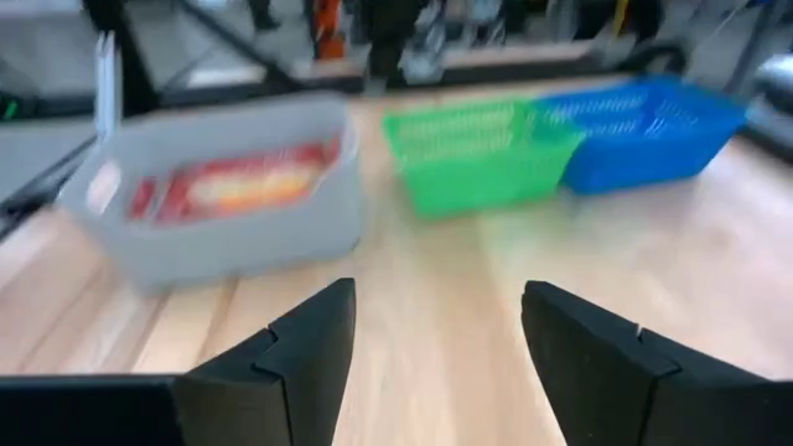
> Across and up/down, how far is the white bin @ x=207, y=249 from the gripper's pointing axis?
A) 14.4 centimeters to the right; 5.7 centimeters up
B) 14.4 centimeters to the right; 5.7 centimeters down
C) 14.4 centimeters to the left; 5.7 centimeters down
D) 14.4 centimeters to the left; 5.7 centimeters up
C
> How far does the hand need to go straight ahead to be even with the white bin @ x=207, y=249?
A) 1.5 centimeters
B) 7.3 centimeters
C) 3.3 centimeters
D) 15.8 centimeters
D
